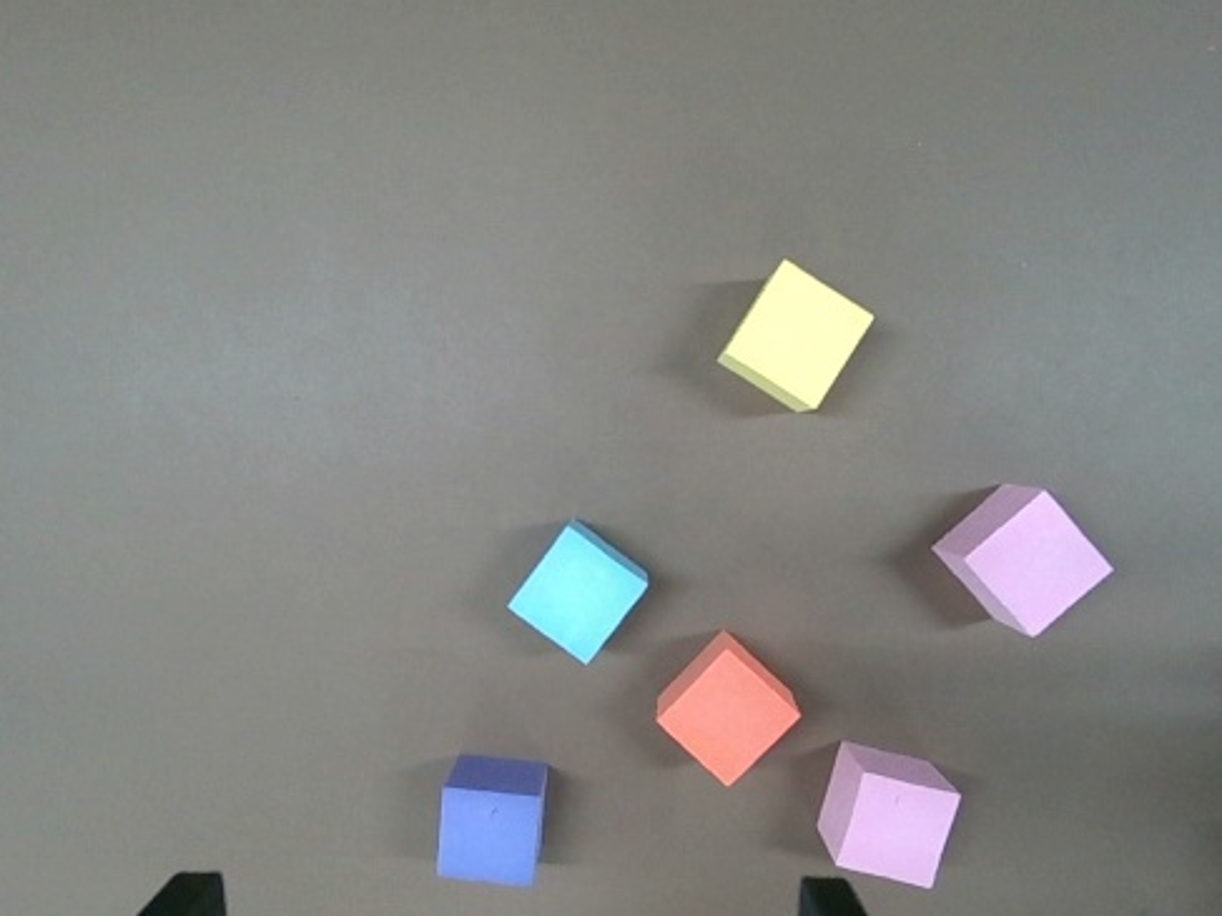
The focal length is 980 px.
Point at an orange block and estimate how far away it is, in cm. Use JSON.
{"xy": [723, 706], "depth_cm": 57.7}
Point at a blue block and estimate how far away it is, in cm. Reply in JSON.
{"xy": [583, 585], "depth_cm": 57.4}
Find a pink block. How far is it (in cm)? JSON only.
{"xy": [1020, 553], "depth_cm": 55.4}
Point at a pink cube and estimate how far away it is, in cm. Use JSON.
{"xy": [892, 804], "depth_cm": 58.0}
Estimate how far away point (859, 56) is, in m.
0.579
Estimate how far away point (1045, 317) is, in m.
0.595
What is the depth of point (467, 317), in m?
0.614
